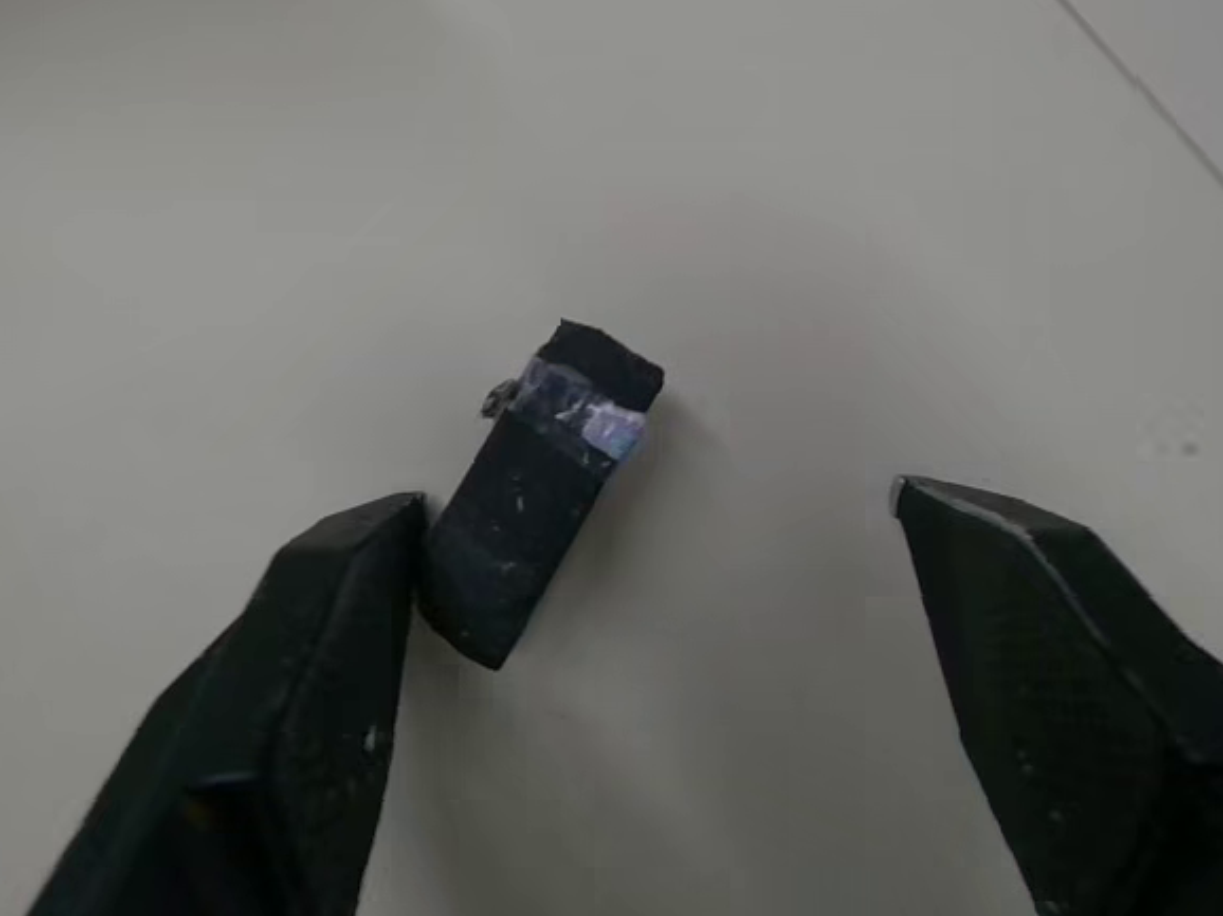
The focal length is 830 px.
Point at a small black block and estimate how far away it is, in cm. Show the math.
Location: (536, 485)
Edges: (436, 631), (611, 339)
Apparent span = √((611 - 436)² + (631 - 339)²) = 340 px
Actual span ≈ 3.8 cm
Depth = focal length · actual span / apparent span = 830 · 3.8 / 340 = 9.3 cm
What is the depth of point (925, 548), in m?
0.092
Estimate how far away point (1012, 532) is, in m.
0.076
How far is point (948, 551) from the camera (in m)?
0.088
